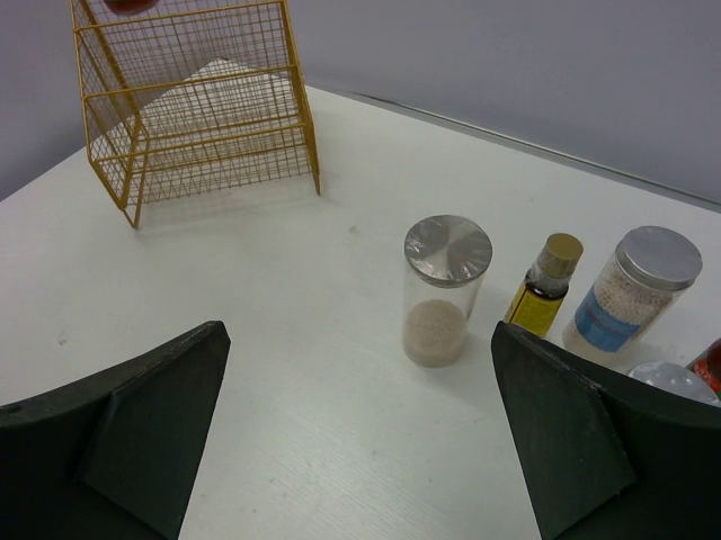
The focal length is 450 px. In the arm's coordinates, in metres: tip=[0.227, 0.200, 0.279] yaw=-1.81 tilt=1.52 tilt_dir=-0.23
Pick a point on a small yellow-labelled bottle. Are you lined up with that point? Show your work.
Small yellow-labelled bottle: at (542, 293)
Where the gripper would land if lowered vertically: (374, 501)
Error right in the picture: about 0.143 m
Error up in the picture: about 0.138 m
Picture right, in the arm's axes = (cos(yaw), sin(yaw)) = (cos(-1.81), sin(-1.81)) = (-0.237, -0.972)
Picture up, in the arm's axes = (-sin(yaw), cos(yaw)) = (0.972, -0.237)
Move = error right * picture right + error up * picture up = 0.143 * (-0.237, -0.972) + 0.138 * (0.972, -0.237) = (0.100, -0.172) m
New position = tip + move = (0.227, 0.200) + (0.100, -0.172) = (0.327, 0.028) m
Distance to move = sqrt(0.100^2 + (-0.172)^2) = 0.199 m
Lined up (within 0.02 m)? 0.199 >= 0.02, so no
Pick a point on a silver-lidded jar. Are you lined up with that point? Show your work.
Silver-lidded jar: at (448, 250)
Where the gripper would land if lowered vertically: (374, 501)
Error right in the picture: about 0.062 m
Error up in the picture: about 0.148 m
Picture right, in the arm's axes = (cos(yaw), sin(yaw)) = (cos(-1.81), sin(-1.81)) = (-0.237, -0.972)
Picture up, in the arm's axes = (-sin(yaw), cos(yaw)) = (0.972, -0.237)
Move = error right * picture right + error up * picture up = 0.062 * (-0.237, -0.972) + 0.148 * (0.972, -0.237) = (0.129, -0.095) m
New position = tip + move = (0.227, 0.200) + (0.129, -0.095) = (0.356, 0.105) m
Distance to move = sqrt(0.129^2 + (-0.095)^2) = 0.160 m
Lined up (within 0.02 m)? 0.160 >= 0.02, so no
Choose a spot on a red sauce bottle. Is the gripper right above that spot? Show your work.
Red sauce bottle: at (706, 366)
Where the gripper would land if lowered vertically: (374, 501)
Error right in the picture: about 0.268 m
Error up in the picture: about 0.083 m
Picture right, in the arm's axes = (cos(yaw), sin(yaw)) = (cos(-1.81), sin(-1.81)) = (-0.237, -0.972)
Picture up, in the arm's axes = (-sin(yaw), cos(yaw)) = (0.972, -0.237)
Move = error right * picture right + error up * picture up = 0.268 * (-0.237, -0.972) + 0.083 * (0.972, -0.237) = (0.017, -0.280) m
New position = tip + move = (0.227, 0.200) + (0.017, -0.280) = (0.244, -0.080) m
Distance to move = sqrt(0.017^2 + (-0.280)^2) = 0.281 m
Lined up (within 0.02 m)? 0.281 >= 0.02, so no
